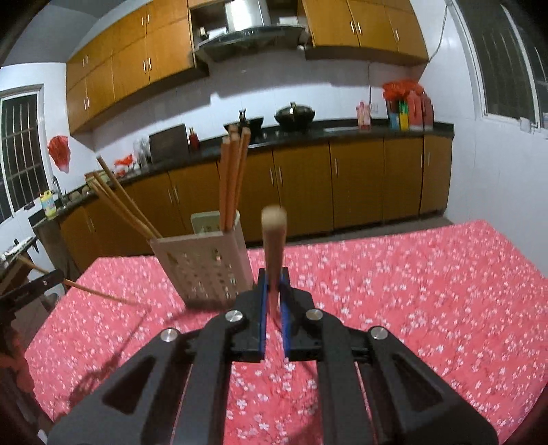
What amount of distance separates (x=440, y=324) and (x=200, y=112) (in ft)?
6.77

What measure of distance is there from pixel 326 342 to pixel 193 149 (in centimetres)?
197.7

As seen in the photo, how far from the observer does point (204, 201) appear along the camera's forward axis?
143.6 centimetres

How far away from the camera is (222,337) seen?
0.07 metres

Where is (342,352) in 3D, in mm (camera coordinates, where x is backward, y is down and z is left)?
(-57, 42, -23)

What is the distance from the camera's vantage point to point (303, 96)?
1.60 meters

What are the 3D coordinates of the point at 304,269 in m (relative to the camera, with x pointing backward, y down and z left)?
(-0.376, 0.084, -0.057)

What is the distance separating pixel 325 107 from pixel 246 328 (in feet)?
6.41

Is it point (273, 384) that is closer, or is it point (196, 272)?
point (273, 384)

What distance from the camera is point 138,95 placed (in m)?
1.32

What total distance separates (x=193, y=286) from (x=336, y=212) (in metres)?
1.34

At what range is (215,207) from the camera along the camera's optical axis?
1.46 metres

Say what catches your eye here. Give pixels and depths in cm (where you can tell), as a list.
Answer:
- tan chopstick [274,240]
- floral tablecloth [411,291]: 27.3 cm

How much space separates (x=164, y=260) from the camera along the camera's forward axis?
10.63 inches

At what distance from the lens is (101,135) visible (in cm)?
166.3

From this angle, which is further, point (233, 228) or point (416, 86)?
point (416, 86)

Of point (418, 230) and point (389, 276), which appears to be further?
point (418, 230)

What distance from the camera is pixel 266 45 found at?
4.102 ft
